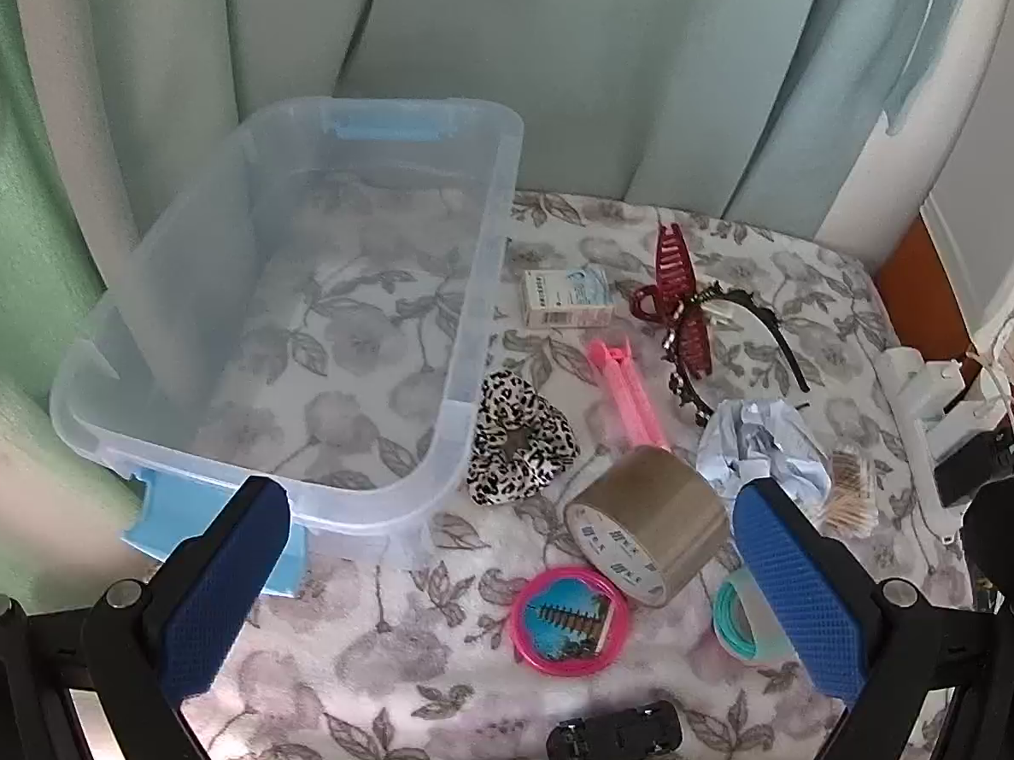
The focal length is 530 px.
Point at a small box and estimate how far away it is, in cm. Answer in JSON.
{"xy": [564, 300], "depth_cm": 41.6}
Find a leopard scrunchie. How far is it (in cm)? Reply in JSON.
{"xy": [521, 441], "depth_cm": 33.9}
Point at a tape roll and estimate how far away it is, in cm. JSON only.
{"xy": [653, 526], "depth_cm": 24.3}
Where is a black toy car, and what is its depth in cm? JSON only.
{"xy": [615, 739], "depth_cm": 21.3}
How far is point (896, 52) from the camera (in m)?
0.267
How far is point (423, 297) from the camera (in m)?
0.435
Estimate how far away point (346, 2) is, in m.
0.330
